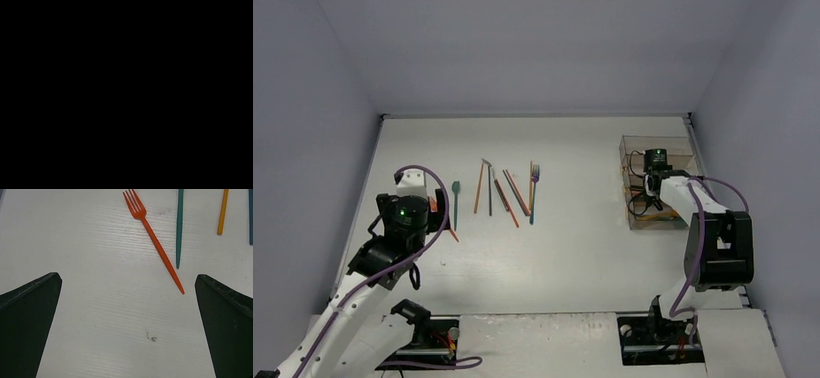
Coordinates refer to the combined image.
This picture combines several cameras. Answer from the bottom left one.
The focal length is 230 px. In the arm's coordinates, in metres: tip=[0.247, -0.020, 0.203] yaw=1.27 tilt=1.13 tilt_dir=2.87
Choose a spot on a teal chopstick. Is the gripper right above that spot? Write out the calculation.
Teal chopstick: at (251, 190)
Where the gripper would land: (142, 296)
Offset right in the picture ≈ 0.166 m
Offset up in the picture ≈ 0.159 m
Picture right, in the arm's axes = (cos(yaw), sin(yaw)) = (cos(1.27), sin(1.27)) = (0.296, 0.955)
Picture up, in the arm's axes = (-sin(yaw), cos(yaw)) = (-0.955, 0.296)
Move = offset right × picture right + offset up × picture up = 0.166 × (0.296, 0.955) + 0.159 × (-0.955, 0.296) = (-0.103, 0.206) m
New position = tip + move = (0.247, -0.020) + (-0.103, 0.206) = (0.144, 0.186) m
Distance to move = √((-0.103)² + 0.206²) = 0.230 m
Lined up (within 0.02 m)? 0.230 ≥ 0.02, so no
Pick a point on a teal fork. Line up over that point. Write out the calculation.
Teal fork: at (179, 207)
Where the gripper would land: (142, 296)
Offset right in the picture ≈ 0.058 m
Offset up in the picture ≈ 0.134 m
Picture right, in the arm's axes = (cos(yaw), sin(yaw)) = (cos(1.27), sin(1.27)) = (0.296, 0.955)
Picture up, in the arm's axes = (-sin(yaw), cos(yaw)) = (-0.955, 0.296)
Move = offset right × picture right + offset up × picture up = 0.058 × (0.296, 0.955) + 0.134 × (-0.955, 0.296) = (-0.111, 0.095) m
New position = tip + move = (0.247, -0.020) + (-0.111, 0.095) = (0.136, 0.075) m
Distance to move = √((-0.111)² + 0.095²) = 0.146 m
Lined up to begin with (within 0.02 m)? 0.146 ≥ 0.02, so no
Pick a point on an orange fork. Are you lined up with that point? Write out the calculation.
Orange fork: at (153, 240)
Where the gripper would land: (142, 296)
Offset right in the picture ≈ 0.017 m
Offset up in the picture ≈ 0.083 m
Picture right, in the arm's axes = (cos(yaw), sin(yaw)) = (cos(1.27), sin(1.27)) = (0.296, 0.955)
Picture up, in the arm's axes = (-sin(yaw), cos(yaw)) = (-0.955, 0.296)
Move = offset right × picture right + offset up × picture up = 0.017 × (0.296, 0.955) + 0.083 × (-0.955, 0.296) = (-0.074, 0.041) m
New position = tip + move = (0.247, -0.020) + (-0.074, 0.041) = (0.173, 0.021) m
Distance to move = √((-0.074)² + 0.041²) = 0.085 m
Lined up (within 0.02 m)? 0.085 ≥ 0.02, so no
